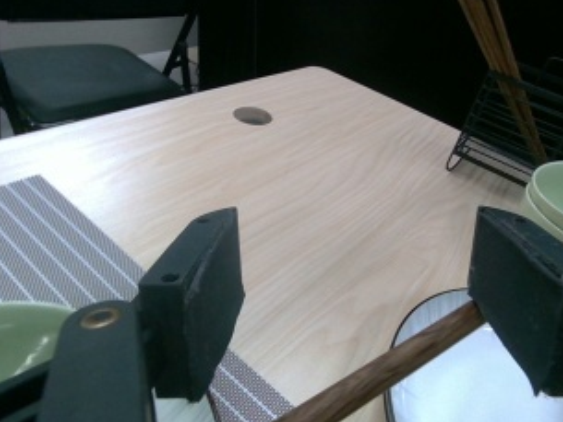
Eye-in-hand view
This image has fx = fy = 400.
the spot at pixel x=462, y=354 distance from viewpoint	25.9 cm
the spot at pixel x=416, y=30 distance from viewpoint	111.6 cm
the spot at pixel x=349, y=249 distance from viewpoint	34.7 cm
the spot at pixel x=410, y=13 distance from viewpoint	110.7 cm
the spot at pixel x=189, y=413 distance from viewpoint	20.4 cm
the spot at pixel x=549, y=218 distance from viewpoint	31.2 cm
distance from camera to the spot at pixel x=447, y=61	108.0 cm
